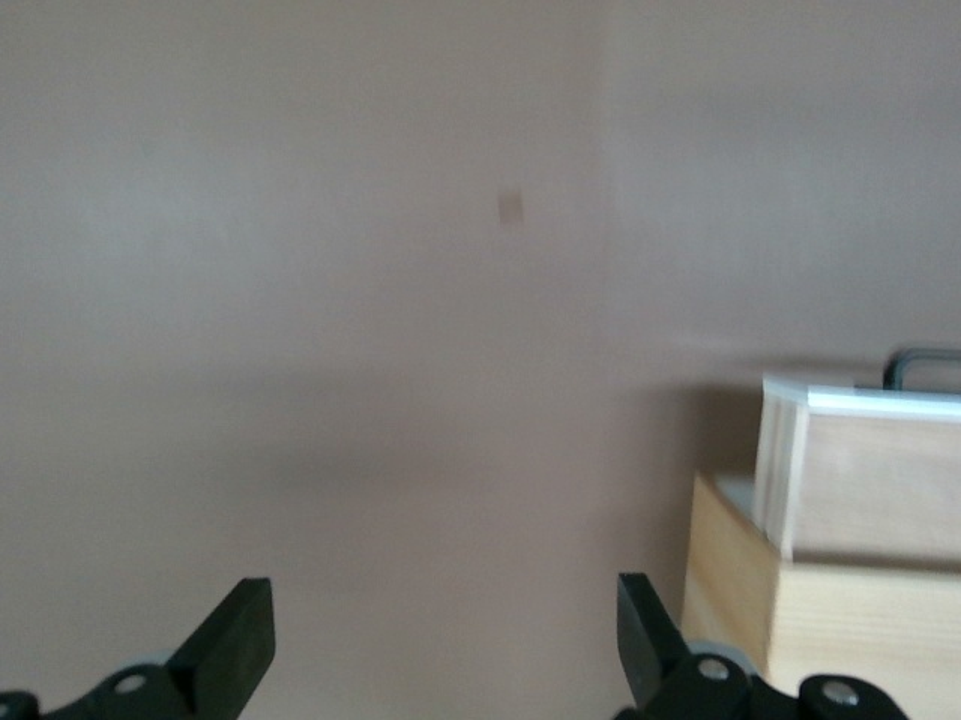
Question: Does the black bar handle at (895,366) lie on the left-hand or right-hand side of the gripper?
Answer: For the black bar handle at (895,366), it's right.

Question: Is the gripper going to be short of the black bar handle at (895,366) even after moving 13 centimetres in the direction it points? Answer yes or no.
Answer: Yes

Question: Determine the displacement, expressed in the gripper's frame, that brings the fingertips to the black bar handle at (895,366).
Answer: Move the gripper 31.6 centimetres to the right, 3.8 centimetres up and 27.1 centimetres forward.

